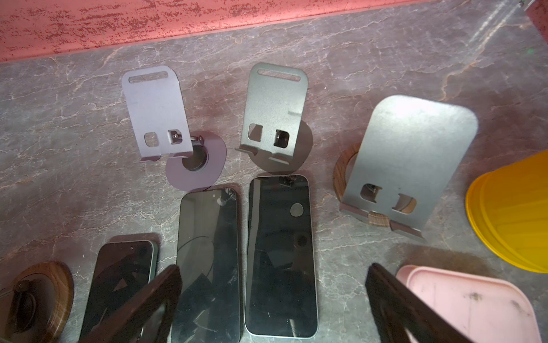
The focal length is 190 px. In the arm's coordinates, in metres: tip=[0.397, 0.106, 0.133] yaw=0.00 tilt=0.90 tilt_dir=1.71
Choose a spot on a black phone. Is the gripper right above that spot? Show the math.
Black phone: pixel (206, 318)
Going straight down, the gripper lands at: (287, 266)
Error right in the picture ≈ -0.082 m
Error up in the picture ≈ -0.043 m
Picture right, in the arm's axes = (cos(yaw), sin(yaw)) = (cos(0.00), sin(0.00)) = (1.000, 0.000)
Picture up, in the arm's axes = (-sin(yaw), cos(yaw)) = (0.000, 1.000)
Move = error right × picture right + error up × picture up = -0.082 × (1.000, 0.000) + (-0.043) × (0.000, 1.000) = (-0.082, -0.043) m
Goal = tip + move = (0.397, 0.106) + (-0.082, -0.043) = (0.315, 0.063) m
Length of the move = √((-0.082)² + (-0.043)²) = 0.093 m
Lined up (within 0.02 m)? 0.093 ≥ 0.02, so no
